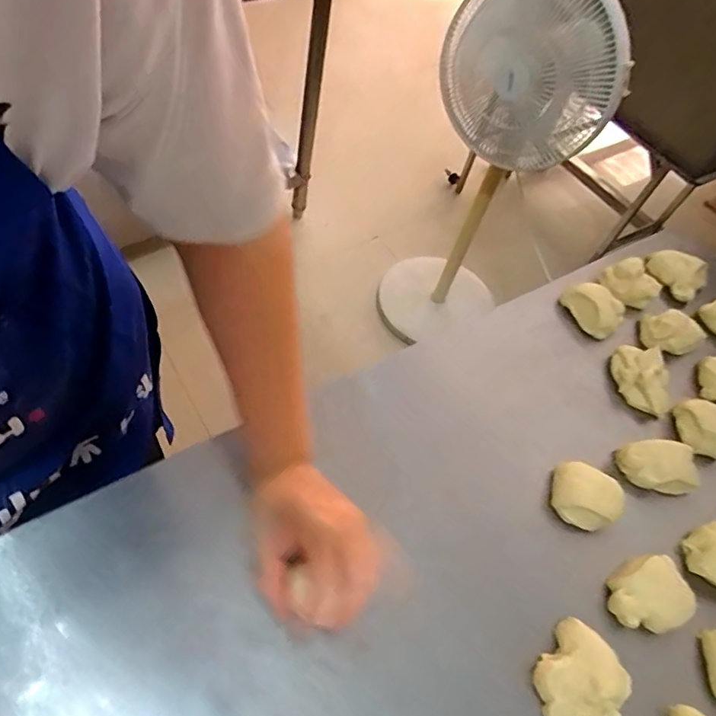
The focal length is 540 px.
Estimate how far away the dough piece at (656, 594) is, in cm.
46.9
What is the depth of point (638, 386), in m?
0.572
